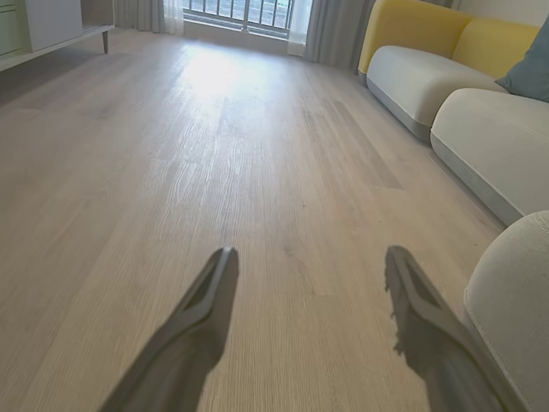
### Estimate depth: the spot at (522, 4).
241.2 cm.

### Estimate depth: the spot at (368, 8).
331.0 cm.

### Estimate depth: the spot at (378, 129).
196.9 cm.

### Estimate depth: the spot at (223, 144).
148.5 cm.

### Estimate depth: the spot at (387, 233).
108.8 cm.

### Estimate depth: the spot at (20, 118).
141.6 cm.

